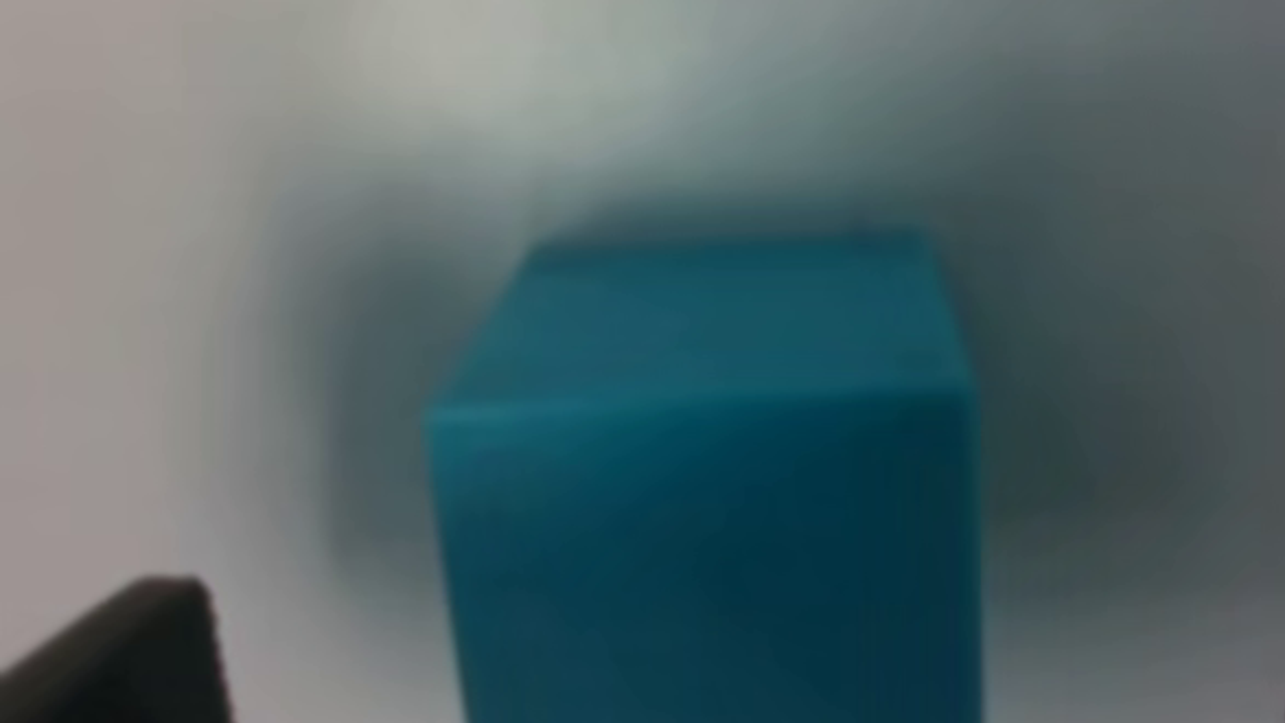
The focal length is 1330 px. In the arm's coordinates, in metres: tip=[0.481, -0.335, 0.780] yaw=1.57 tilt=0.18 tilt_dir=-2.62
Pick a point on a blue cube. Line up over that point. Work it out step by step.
Blue cube: at (712, 531)
Where the gripper would land: (732, 623)
Offset right in the image ≈ -0.001 m
Offset up in the image ≈ 0.015 m
Image right, in the arm's axes = (cos(yaw), sin(yaw)) = (cos(1.57), sin(1.57)) = (0.001, 1.000)
Image up, in the arm's axes = (-sin(yaw), cos(yaw)) = (-1.000, 0.001)
Move = offset right × image right + offset up × image up = -0.001 × (0.001, 1.000) + 0.015 × (-1.000, 0.001) = (-0.015, -0.001) m
Target = tip + move = (0.481, -0.335) + (-0.015, -0.001) = (0.466, -0.336) m
Distance to move = √((-0.015)² + (-0.001)²) = 0.015 m
Lined up to begin with (within 0.02 m)? 0.015 < 0.02, so yes
